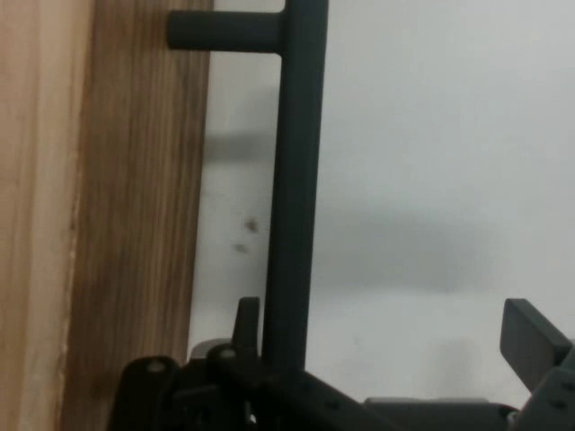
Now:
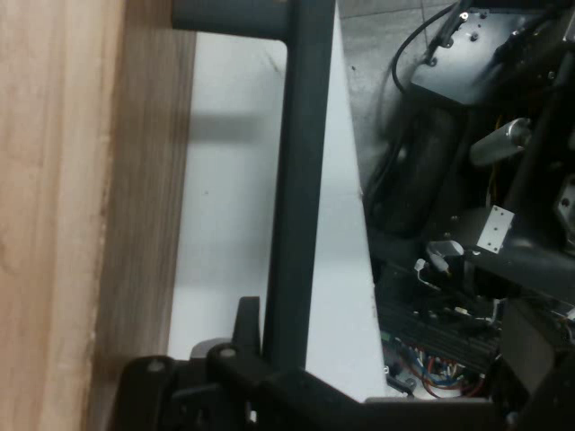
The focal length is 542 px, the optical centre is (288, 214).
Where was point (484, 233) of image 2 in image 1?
out of view
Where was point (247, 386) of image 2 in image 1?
on the gripper
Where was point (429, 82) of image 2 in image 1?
out of view
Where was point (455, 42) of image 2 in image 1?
out of view
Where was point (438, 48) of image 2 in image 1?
out of view
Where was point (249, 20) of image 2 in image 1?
moved
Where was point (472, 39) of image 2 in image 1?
out of view
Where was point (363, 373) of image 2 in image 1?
out of view
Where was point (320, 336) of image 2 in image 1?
out of view
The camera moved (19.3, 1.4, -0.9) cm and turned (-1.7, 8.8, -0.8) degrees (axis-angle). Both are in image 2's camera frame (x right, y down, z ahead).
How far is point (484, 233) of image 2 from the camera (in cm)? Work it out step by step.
Match in image 1: out of view, so can't triangulate
Estimated depth ≈ 52.3 cm
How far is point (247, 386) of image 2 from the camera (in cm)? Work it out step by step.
Match in image 1: it moves with the camera, so can't triangulate
Estimated depth ≈ 11.2 cm
